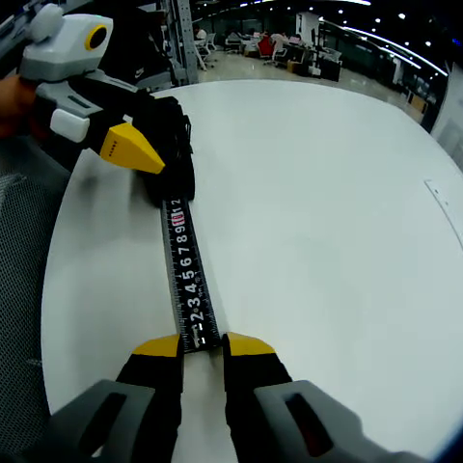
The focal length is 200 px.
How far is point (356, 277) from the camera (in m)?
0.135
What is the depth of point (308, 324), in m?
0.123
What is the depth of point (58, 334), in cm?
13.2
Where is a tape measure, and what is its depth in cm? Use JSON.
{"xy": [194, 313], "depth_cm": 12.1}
